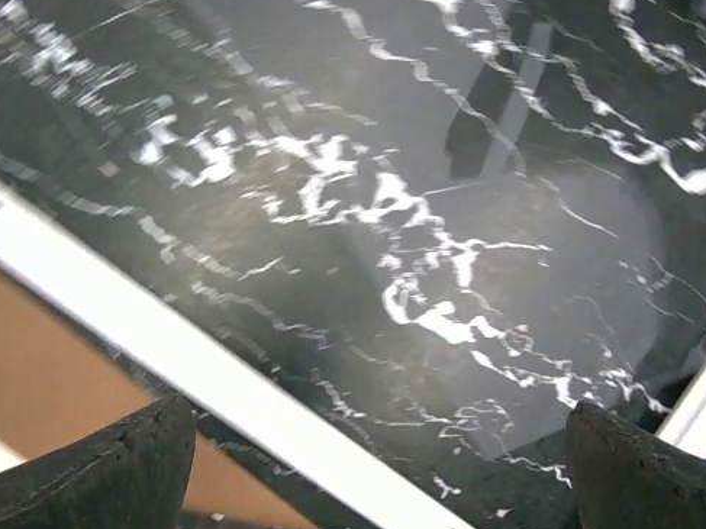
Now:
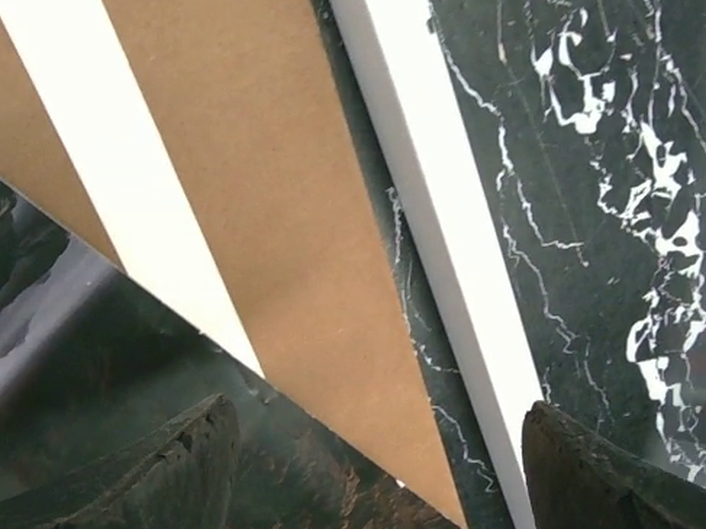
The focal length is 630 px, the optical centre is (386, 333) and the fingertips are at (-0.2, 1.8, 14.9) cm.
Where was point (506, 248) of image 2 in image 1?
[204, 301]
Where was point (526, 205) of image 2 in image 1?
[206, 258]
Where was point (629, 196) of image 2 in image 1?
[303, 198]
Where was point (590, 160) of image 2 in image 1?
[241, 195]
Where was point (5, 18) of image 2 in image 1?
out of view
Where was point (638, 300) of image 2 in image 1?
[374, 271]
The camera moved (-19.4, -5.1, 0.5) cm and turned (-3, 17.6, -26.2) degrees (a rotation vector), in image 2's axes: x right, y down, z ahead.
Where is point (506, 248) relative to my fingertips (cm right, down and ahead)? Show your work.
Same point in image 1: (204, 301)
Lens distortion: small
Corrected for the turn = (204, 301) rotated by (3, -17.6, 26.2) degrees = (20, 124)
Disparity in x = 20 − 506 = -486 px
Pixels from centre = 20 − 386 = -366 px
Depth = (focal length × move right − pixels from centre × move ahead) ÷ disparity = (630 × (-19.4) − (-366) × 0.5) ÷ (-486) = (-12222 − (-183)) ÷ (-486) = -12039 ÷ (-486) = 24.8 cm
Right of the camera = (x − centre x) × depth ÷ focal length = (506 − 386) × 24.8 ÷ 630 = 4.7 cm
Down from the camera = (y − centre y) × depth ÷ focal length = (248 − 333) × 24.8 ÷ 630 = -3.3 cm
Offset = (right, down, depth) − fingertips = (4.7, -3.3, 24.8) − (-0.2, 1.8, 14.9) = (4.9, -5.1, 9.9) cm
Would the fingertips close on that exact spot? no
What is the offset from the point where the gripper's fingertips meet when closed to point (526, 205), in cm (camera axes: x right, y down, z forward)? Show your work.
Same point in image 1: (206, 258)
Lens distortion: small
Corrected for the turn = (206, 258) rotated by (3, -17.6, 26.2) degrees = (44, 81)
Disparity in x = 44 − 526 = -482 px
Pixels from centre = 44 − 386 = -342 px
Depth = (focal length × move right − pixels from centre × move ahead) ÷ disparity = (630 × (-19.4) − (-342) × 0.5) ÷ (-482) = (-12222 − (-171)) ÷ (-482) = -12051 ÷ (-482) = 25.0 cm
Right of the camera = (x − centre x) × depth ÷ focal length = (526 − 386) × 25.0 ÷ 630 = 5.6 cm
Down from the camera = (y − centre y) × depth ÷ focal length = (205 − 333) × 25.0 ÷ 630 = -5.1 cm
Offset = (right, down, depth) − fingertips = (5.6, -5.1, 25.0) − (-0.2, 1.8, 14.9) = (5.8, -6.9, 10.1) cm
Would the fingertips close on that exact spot? no
